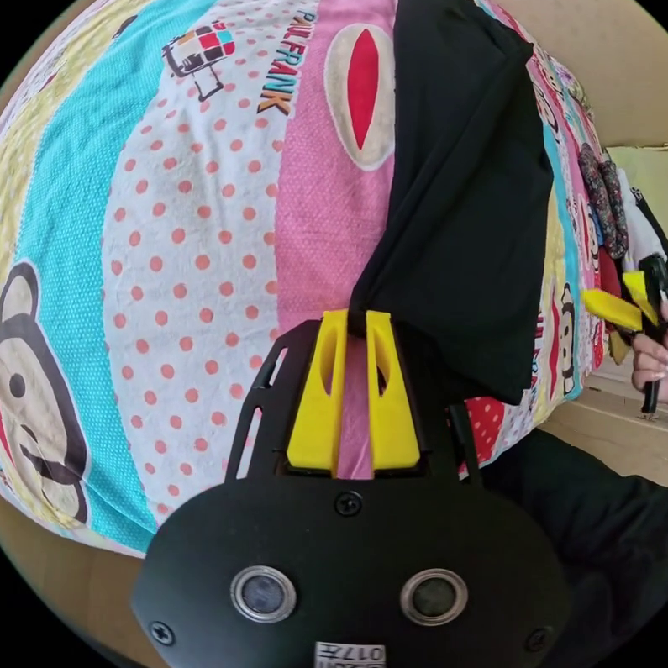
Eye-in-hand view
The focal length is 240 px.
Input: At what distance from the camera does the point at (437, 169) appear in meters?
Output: Approximately 0.158 m.
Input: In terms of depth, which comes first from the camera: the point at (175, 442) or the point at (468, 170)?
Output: The point at (175, 442) is the nearer one.
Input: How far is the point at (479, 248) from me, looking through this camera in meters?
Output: 0.187 m or so.
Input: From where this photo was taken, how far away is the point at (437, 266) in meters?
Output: Depth: 0.178 m.
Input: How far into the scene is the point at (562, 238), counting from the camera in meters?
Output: It's roughly 0.284 m from the lens.
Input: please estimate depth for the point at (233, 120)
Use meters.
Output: Its depth is about 0.117 m.
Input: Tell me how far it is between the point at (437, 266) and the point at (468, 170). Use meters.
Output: roughly 0.106 m
